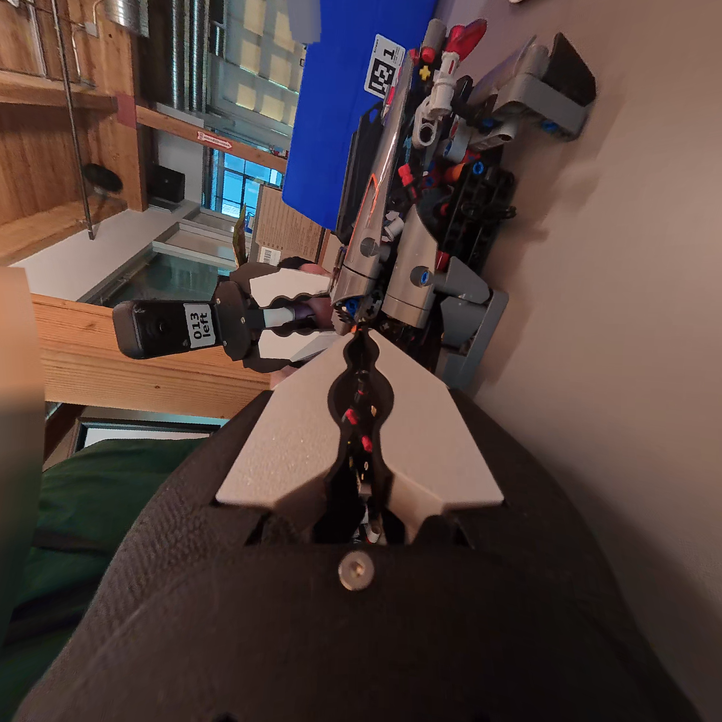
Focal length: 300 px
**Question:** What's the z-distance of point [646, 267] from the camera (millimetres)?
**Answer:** About 85 millimetres.

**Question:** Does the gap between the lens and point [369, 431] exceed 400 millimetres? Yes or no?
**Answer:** No.

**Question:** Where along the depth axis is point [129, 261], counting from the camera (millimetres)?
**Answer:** About 3455 millimetres.

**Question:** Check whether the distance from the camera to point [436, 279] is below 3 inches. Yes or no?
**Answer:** No.

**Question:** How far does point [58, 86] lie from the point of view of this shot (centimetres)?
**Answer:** About 301.2 centimetres.

